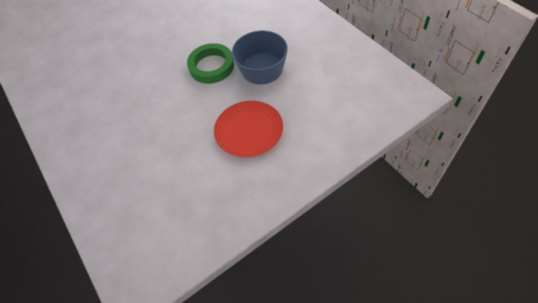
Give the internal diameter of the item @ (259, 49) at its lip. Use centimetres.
12.0
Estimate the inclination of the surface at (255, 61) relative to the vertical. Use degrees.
90
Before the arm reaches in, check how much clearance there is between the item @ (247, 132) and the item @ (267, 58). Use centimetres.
5.3
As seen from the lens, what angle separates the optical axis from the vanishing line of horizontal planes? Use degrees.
57
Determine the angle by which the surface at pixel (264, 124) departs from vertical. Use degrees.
90
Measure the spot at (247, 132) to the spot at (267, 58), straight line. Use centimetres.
21.7
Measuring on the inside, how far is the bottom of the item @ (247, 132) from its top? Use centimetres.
0.8
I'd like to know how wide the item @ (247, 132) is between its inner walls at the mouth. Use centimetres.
14.5
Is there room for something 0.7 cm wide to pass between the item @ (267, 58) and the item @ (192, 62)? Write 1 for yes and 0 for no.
1
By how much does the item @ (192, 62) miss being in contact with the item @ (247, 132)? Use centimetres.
8.8
